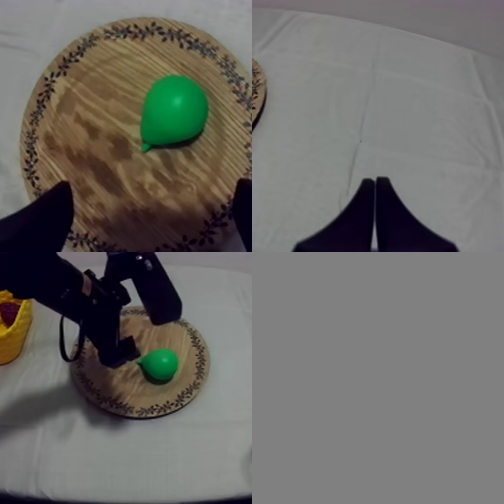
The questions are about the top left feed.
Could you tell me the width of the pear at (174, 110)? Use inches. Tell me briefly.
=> About 2.7 in.
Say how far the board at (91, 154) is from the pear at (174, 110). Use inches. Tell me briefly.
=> Close to 5.3 in.
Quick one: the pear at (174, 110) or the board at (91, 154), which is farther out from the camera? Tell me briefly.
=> Farther: the board
